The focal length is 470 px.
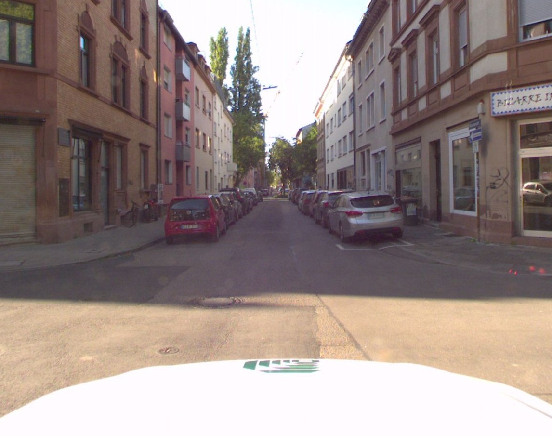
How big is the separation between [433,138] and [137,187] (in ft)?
42.5

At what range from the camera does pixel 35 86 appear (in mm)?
12696

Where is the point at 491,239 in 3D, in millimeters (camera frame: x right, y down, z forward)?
(5568, 526, 12173)

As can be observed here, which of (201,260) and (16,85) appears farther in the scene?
(16,85)

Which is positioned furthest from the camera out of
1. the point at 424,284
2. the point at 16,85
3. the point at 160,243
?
the point at 160,243

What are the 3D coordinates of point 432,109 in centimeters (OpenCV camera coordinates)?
(544, -375, 1603)

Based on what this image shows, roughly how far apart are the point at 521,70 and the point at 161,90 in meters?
18.9

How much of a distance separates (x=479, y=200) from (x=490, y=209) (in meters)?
0.36

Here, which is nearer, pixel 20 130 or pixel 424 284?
pixel 424 284

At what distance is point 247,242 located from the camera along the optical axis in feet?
46.2

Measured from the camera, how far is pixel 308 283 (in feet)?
25.3

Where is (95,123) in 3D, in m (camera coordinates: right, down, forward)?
(-6.31, -3.29, 16.10)

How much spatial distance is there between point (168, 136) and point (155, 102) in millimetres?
3954

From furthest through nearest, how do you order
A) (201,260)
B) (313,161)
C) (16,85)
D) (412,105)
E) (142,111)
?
(313,161)
(142,111)
(412,105)
(16,85)
(201,260)

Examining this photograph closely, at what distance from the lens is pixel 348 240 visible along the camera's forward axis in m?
14.1

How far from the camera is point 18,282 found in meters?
8.31

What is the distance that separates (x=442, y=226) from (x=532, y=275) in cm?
743

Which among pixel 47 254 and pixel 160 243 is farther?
pixel 160 243

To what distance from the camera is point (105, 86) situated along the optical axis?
55.9ft

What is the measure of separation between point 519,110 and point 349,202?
5023mm

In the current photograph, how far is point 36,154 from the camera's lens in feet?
42.3

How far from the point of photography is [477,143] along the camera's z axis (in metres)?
12.3

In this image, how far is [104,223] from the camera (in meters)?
17.0
